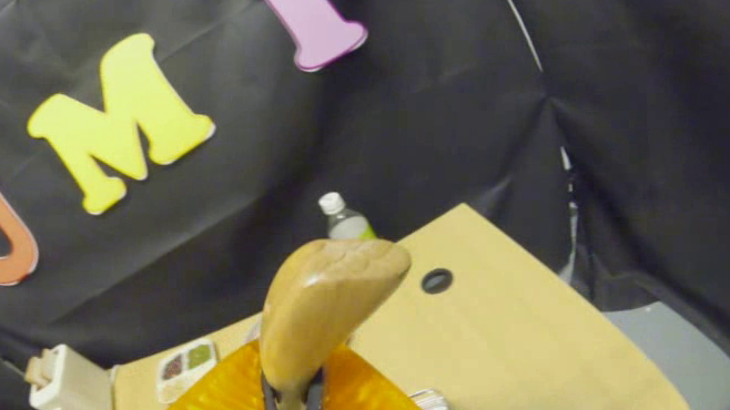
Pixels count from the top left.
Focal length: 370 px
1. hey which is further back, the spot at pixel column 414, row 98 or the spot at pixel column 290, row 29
spot at pixel column 414, row 98
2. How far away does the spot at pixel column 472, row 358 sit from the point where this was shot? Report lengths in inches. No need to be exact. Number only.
16
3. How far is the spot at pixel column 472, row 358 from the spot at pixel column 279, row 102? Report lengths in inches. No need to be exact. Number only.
23
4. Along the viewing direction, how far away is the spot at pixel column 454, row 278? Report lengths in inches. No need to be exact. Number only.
22
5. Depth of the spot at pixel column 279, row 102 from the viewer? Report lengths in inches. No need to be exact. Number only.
25
